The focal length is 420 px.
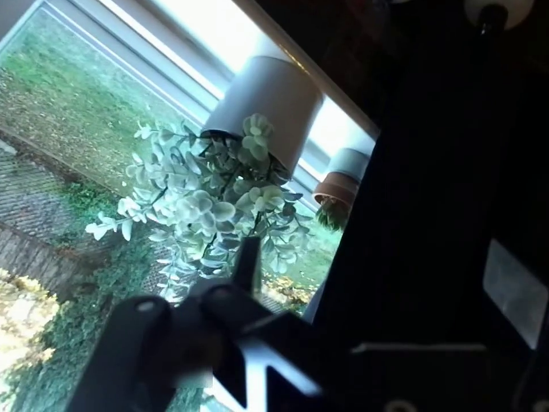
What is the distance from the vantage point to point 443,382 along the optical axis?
0.08 metres

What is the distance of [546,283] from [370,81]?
0.40 meters

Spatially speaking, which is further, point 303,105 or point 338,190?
point 338,190

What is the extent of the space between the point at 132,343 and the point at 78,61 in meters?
0.43

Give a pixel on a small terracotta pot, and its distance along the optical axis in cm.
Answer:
[336, 189], 47.0 cm

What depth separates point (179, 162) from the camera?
37.3cm

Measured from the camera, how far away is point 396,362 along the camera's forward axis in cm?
8.8

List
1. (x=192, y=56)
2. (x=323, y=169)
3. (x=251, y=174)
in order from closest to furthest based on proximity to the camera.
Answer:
(x=251, y=174) → (x=192, y=56) → (x=323, y=169)

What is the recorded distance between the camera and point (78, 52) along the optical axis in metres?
0.44

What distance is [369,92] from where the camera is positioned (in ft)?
1.57

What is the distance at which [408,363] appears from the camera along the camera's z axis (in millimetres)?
89

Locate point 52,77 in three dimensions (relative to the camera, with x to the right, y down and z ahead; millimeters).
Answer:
(-221, -128, 429)

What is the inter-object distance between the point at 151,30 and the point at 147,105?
8.2 cm

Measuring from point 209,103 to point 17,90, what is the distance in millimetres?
184

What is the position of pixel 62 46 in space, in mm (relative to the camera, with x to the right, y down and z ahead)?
(-214, -162, 436)

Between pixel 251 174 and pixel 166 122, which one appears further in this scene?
pixel 166 122

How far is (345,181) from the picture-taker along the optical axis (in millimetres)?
472

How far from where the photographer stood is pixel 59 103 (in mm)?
433
